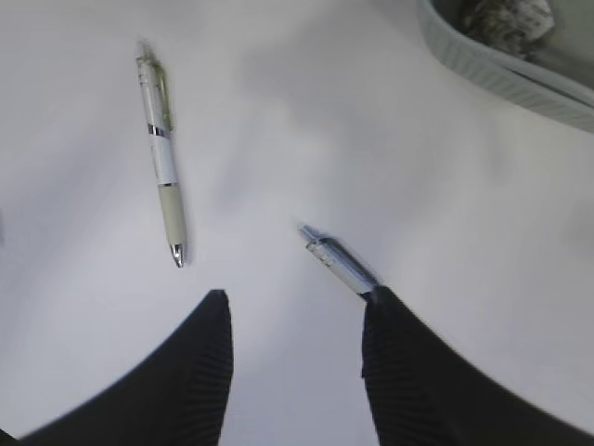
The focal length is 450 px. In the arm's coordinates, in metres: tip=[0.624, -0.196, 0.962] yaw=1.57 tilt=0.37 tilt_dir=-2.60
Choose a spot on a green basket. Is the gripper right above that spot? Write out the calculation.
Green basket: at (501, 70)
Spot straight below the gripper: (341, 214)
Gap right in the image ≈ 0.071 m
Gap up in the image ≈ 0.072 m
Image right, in the arm's axes = (cos(yaw), sin(yaw)) = (cos(1.57), sin(1.57)) = (0.001, 1.000)
Image up, in the arm's axes = (-sin(yaw), cos(yaw)) = (-1.000, 0.001)
Move = gap right * image right + gap up * image up = 0.071 * (0.001, 1.000) + 0.072 * (-1.000, 0.001) = (-0.072, 0.071) m
Target = tip + move = (0.624, -0.196) + (-0.072, 0.071) = (0.552, -0.125) m
Length of the move = sqrt((-0.072)^2 + 0.071^2) = 0.101 m
Lined up (within 0.02 m)? 0.101 >= 0.02, so no
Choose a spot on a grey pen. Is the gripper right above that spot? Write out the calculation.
Grey pen: at (339, 263)
Spot straight below the gripper: (341, 214)
Gap right in the image ≈ 0.000 m
Gap up in the image ≈ -0.029 m
Image right, in the arm's axes = (cos(yaw), sin(yaw)) = (cos(1.57), sin(1.57)) = (0.001, 1.000)
Image up, in the arm's axes = (-sin(yaw), cos(yaw)) = (-1.000, 0.001)
Move = gap right * image right + gap up * image up = 0.000 * (0.001, 1.000) + (-0.029) * (-1.000, 0.001) = (0.029, 0.000) m
Target = tip + move = (0.624, -0.196) + (0.029, 0.000) = (0.653, -0.196) m
Length of the move = sqrt(0.029^2 + 0.000^2) = 0.029 m
Lined up (within 0.02 m)? 0.029 >= 0.02, so no
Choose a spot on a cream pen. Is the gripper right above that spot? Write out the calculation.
Cream pen: at (160, 153)
Spot straight below the gripper: (341, 214)
Gap right in the image ≈ -0.117 m
Gap up in the image ≈ 0.039 m
Image right, in the arm's axes = (cos(yaw), sin(yaw)) = (cos(1.57), sin(1.57)) = (0.001, 1.000)
Image up, in the arm's axes = (-sin(yaw), cos(yaw)) = (-1.000, 0.001)
Move = gap right * image right + gap up * image up = -0.117 * (0.001, 1.000) + 0.039 * (-1.000, 0.001) = (-0.039, -0.117) m
Target = tip + move = (0.624, -0.196) + (-0.039, -0.117) = (0.585, -0.313) m
Length of the move = sqrt((-0.039)^2 + (-0.117)^2) = 0.123 m
Lined up (within 0.02 m)? 0.123 >= 0.02, so no
